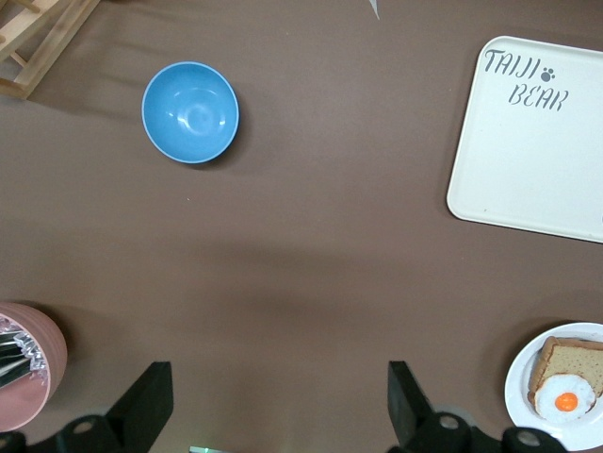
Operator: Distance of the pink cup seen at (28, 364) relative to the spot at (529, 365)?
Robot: approx 81.3 cm
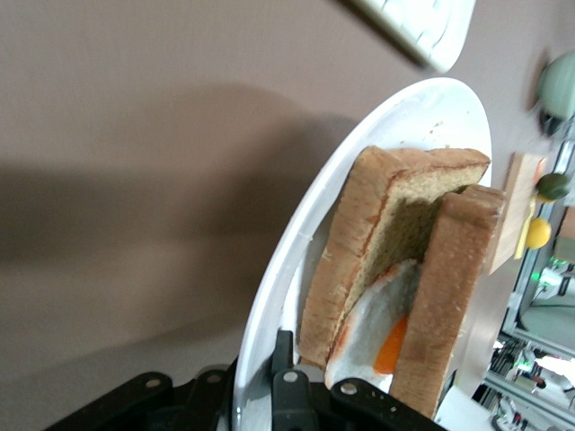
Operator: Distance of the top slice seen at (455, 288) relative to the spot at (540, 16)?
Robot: approx 57.9 cm
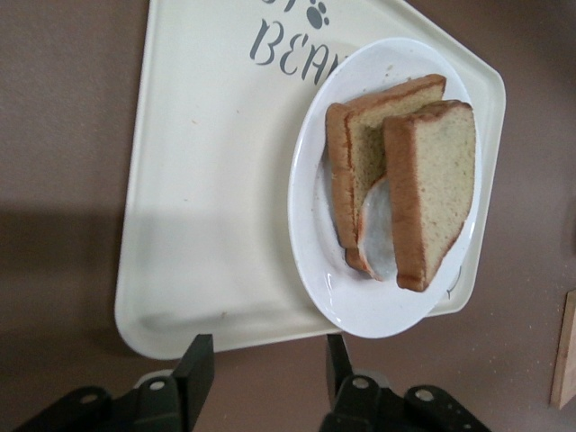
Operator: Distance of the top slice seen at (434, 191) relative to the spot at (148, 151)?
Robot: approx 17.9 cm
